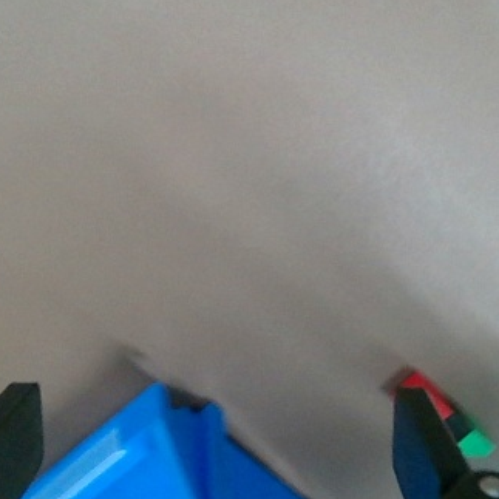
The blue bin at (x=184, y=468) left of the gripper? yes
how far till the fingertips are even with the blue bin 25.6 cm
